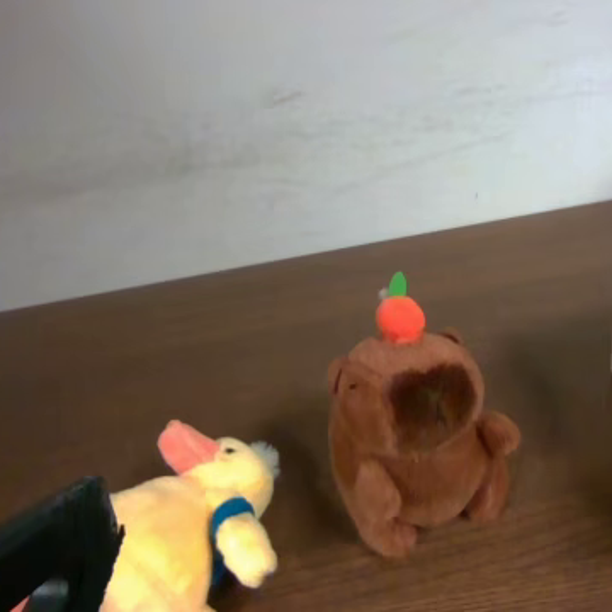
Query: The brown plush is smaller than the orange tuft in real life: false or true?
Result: False
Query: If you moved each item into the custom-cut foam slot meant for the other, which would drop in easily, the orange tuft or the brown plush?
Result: The orange tuft
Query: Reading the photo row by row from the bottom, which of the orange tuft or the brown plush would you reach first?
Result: The brown plush
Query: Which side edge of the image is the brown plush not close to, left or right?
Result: Left
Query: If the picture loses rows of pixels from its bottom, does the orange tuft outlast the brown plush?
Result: Yes
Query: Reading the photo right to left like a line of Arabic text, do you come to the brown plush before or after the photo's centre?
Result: Before
